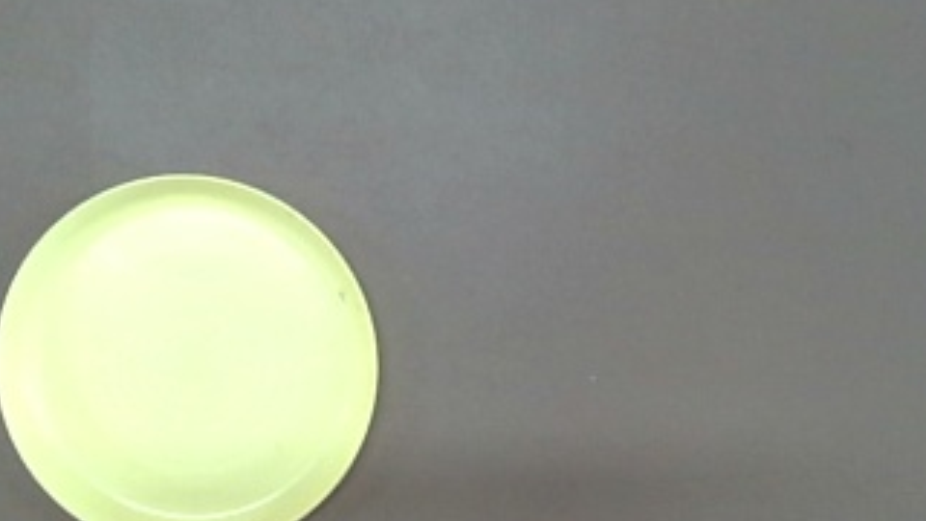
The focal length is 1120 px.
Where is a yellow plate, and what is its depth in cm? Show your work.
Location: (183, 342)
Opposite edges: (51, 229), (321, 499)
Span in pixels = √((321 − 51)² + (499 − 229)²) = 382 px
True span ≈ 18.7 cm
Depth = focal length × true span / span in pixels = 1120 × 18.7 / 382 = 54.8 cm
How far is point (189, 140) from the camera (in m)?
0.549
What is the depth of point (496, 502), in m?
0.571
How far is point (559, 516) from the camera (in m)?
0.572
